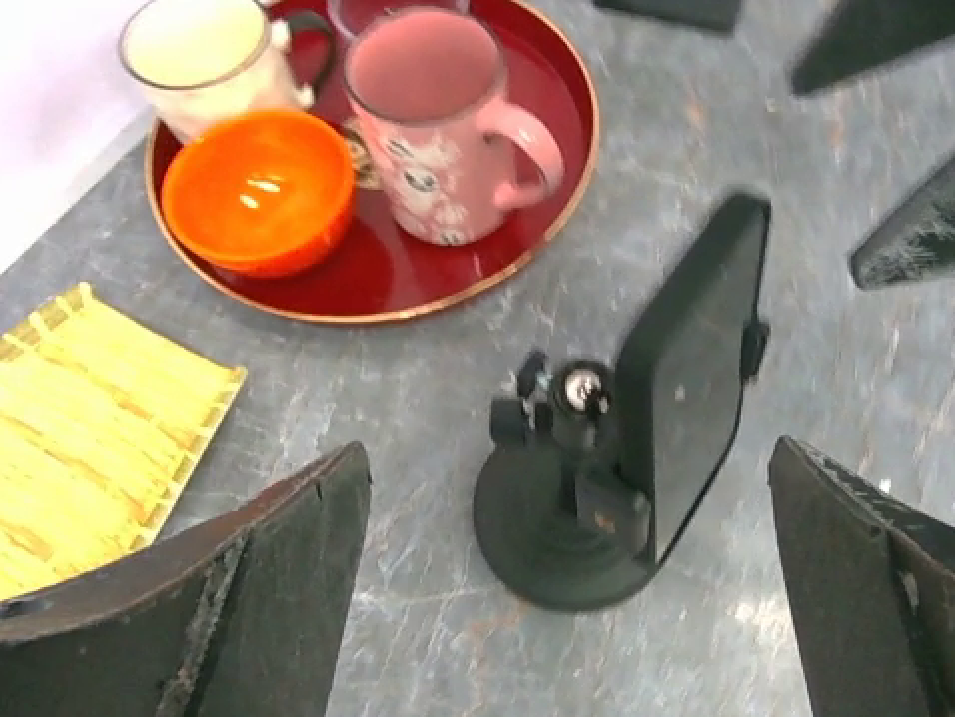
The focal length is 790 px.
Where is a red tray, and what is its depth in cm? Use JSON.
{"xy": [382, 278], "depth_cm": 49.5}
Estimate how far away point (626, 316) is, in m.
0.493
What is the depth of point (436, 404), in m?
0.467
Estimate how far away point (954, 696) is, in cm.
7.7
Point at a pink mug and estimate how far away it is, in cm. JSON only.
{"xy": [428, 74], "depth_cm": 43.1}
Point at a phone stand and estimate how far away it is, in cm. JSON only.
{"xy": [588, 474], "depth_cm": 25.3}
